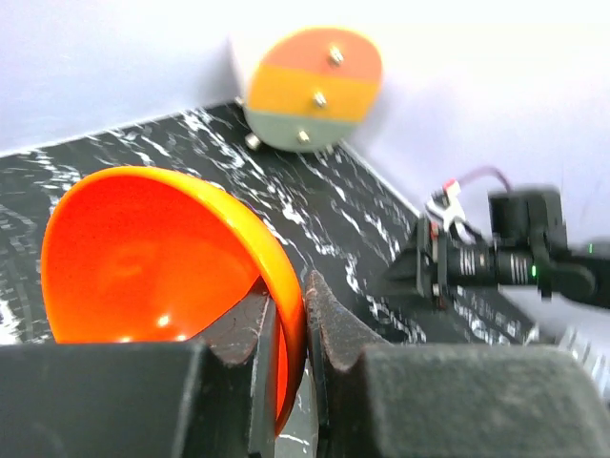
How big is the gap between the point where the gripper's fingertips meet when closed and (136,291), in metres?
0.073

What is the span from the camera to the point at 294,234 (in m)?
0.599

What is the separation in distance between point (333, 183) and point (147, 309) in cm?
57.0

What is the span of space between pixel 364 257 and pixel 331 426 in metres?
0.565

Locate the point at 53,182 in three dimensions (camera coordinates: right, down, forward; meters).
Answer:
(-0.336, -0.067, 0.508)

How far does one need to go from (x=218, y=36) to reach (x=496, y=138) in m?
0.506

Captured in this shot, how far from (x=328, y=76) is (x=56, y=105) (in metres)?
0.399

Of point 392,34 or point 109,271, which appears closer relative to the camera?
point 109,271

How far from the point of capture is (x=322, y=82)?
0.590 meters

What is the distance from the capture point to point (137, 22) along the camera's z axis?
522 mm

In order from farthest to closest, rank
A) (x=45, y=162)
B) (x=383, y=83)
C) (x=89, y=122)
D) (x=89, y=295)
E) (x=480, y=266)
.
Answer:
(x=383, y=83)
(x=89, y=122)
(x=45, y=162)
(x=480, y=266)
(x=89, y=295)

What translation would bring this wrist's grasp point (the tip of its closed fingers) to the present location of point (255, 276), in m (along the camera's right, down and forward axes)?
(-0.016, 0.000, 0.006)

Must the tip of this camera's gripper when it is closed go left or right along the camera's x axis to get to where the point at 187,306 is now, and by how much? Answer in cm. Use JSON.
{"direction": "left", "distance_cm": 4.9}

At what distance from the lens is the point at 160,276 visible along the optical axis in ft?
0.551

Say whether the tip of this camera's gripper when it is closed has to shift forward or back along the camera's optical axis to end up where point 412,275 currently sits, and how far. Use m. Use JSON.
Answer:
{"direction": "forward", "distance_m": 0.313}

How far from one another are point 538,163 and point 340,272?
1.216 feet

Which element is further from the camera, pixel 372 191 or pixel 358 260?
pixel 372 191

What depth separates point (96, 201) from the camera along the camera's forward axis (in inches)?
5.43

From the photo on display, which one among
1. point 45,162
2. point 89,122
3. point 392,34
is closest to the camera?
point 45,162

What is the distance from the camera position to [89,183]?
0.128 meters

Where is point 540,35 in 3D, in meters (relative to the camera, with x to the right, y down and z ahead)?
(0.355, -0.286, 0.539)

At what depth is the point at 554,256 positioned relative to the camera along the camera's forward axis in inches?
15.92

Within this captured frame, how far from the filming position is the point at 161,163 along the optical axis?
0.596 m

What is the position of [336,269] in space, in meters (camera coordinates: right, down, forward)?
(0.060, 0.059, 0.583)

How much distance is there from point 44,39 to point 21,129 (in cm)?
12.9

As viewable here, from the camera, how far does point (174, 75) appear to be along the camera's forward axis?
630mm
